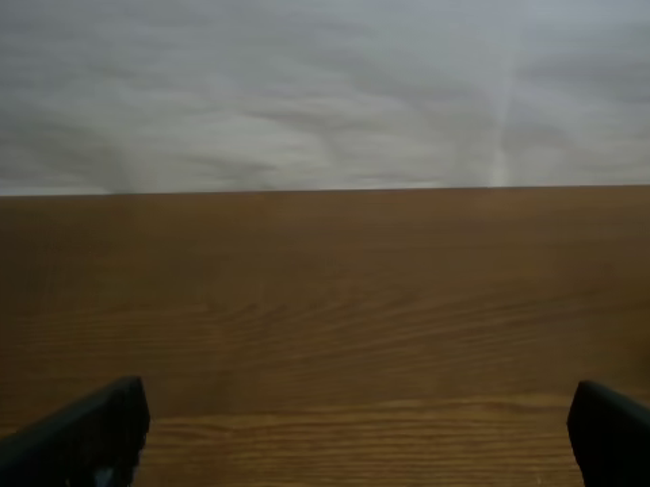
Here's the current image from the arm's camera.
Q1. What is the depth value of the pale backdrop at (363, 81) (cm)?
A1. 57.6

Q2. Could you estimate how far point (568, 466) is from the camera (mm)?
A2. 258

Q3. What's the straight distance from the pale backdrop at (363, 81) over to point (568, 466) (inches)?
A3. 19.0

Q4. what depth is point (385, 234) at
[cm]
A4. 52.5

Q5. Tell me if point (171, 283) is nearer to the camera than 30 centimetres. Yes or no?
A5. no

